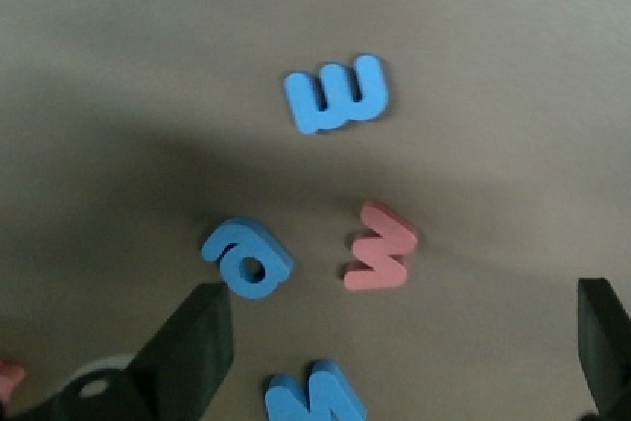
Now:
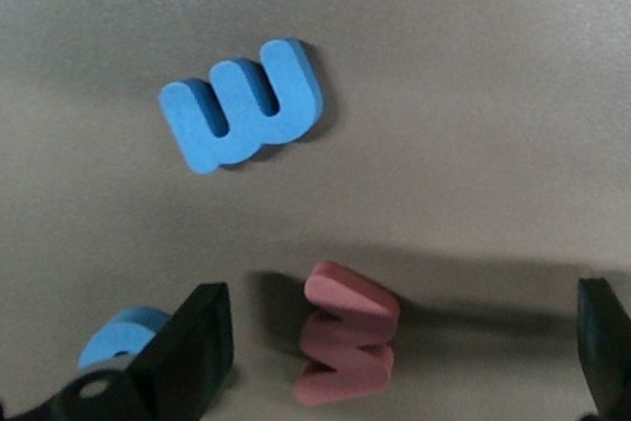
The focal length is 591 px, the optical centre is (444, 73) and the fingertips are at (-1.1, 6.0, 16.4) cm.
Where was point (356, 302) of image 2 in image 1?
[392, 227]
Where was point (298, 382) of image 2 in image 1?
[346, 273]
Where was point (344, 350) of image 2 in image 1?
[380, 256]
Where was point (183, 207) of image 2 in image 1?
[285, 154]
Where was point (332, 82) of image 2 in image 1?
[395, 86]
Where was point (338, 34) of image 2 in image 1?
[402, 55]
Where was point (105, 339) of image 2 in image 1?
[222, 235]
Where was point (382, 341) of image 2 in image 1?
[407, 253]
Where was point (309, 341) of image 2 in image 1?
[357, 247]
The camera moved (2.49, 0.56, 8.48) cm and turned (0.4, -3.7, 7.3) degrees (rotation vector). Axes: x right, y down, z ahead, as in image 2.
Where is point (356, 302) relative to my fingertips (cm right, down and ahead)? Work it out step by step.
In image 1: (392, 227)
Lens distortion: small
With the camera's turn undone = (392, 227) rotated by (-0.4, 3.7, -7.3) degrees = (450, 234)
Parallax in x = 450 - 356 = 94 px
Pixels from centre = 450 - 444 = 6 px
Depth = (focal length * move right - pixels from centre * move ahead) / parallax = (591 * 2.49 - 6 * 8.48) / 94 = (1471.59 - 50.88) / 94 = 1420.71 / 94 = 15.1 cm
Right of the camera = (x - centre x) * depth / focal length = (356 - 444) * 15.1 / 591 = -2.2 cm
Down from the camera = (y - centre y) * depth / focal length = (302 - 73) * 15.1 / 591 = 5.9 cm
Offset = (right, down, depth) - fingertips = (-2.2, 5.9, 15.1) - (-1.1, 6.0, 16.4) = (-1.1, -0.1, -1.3) cm
Between the fingers? yes
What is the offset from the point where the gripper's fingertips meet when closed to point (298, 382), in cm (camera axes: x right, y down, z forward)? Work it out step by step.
In image 1: (346, 273)
Lens distortion: small
With the camera's turn undone = (346, 273) rotated by (-0.4, 3.7, -7.3) degrees = (411, 285)
Parallax in x = 411 - 298 = 113 px
Pixels from centre = 411 - 444 = -33 px
Depth = (focal length * move right - pixels from centre * move ahead) / parallax = (591 * 2.49 - (-33) * 8.48) / 113 = (1471.59 - (-279.84)) / 113 = 1751.43 / 113 = 15.5 cm
Right of the camera = (x - centre x) * depth / focal length = (298 - 444) * 15.5 / 591 = -3.8 cm
Down from the camera = (y - centre y) * depth / focal length = (382 - 73) * 15.5 / 591 = 8.1 cm
Offset = (right, down, depth) - fingertips = (-3.8, 8.1, 15.5) - (-1.1, 6.0, 16.4) = (-2.7, 2.1, -0.9) cm
Between the fingers? no
